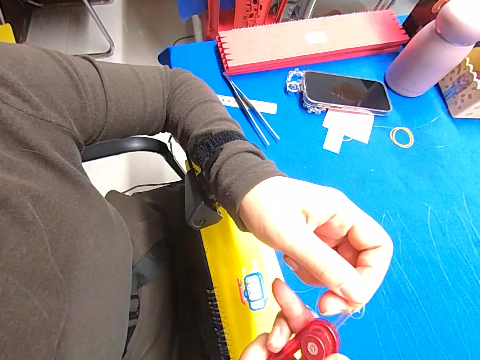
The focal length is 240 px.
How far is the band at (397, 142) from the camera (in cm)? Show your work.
Edges: (389, 137), (414, 138)
Actual size across the line of sight ≈ 4.1 cm
Size in the image = √((414 - 389)² + (138 - 137)²) = 25 px
Depth = focal length · actual size / size in the image = 240 · 4.1 / 25 = 39.4 cm
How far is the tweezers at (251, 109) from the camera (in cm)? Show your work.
Edges: (222, 76), (279, 139)
Actual size across the line of sight ≈ 14.4 cm
Size in the image = √((279 - 222)² + (139 - 76)²) = 85 px
Depth = focal length · actual size / size in the image = 240 · 14.4 / 85 = 40.7 cm
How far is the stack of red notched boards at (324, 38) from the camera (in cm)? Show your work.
Edges: (219, 54), (403, 28)
Actual size across the line of sight ≈ 35.0 cm
Size in the image = √((403 - 219)² + (54 - 28)²) = 186 px
Depth = focal length · actual size / size in the image = 240 · 35.0 / 186 = 45.2 cm
